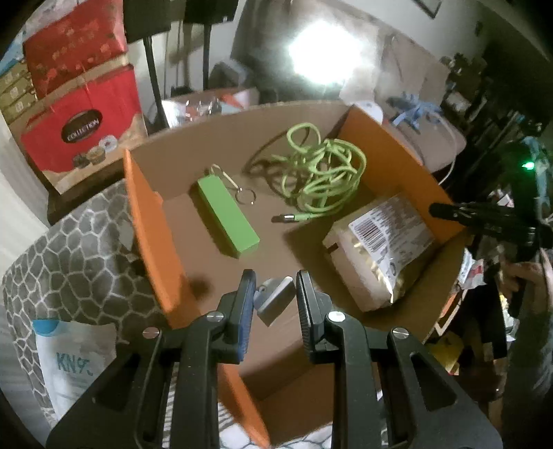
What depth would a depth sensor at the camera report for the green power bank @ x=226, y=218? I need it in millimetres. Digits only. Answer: 210
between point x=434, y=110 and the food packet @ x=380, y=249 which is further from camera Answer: point x=434, y=110
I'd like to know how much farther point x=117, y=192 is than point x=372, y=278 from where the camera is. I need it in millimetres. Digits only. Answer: 43
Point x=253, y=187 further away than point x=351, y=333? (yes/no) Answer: Yes
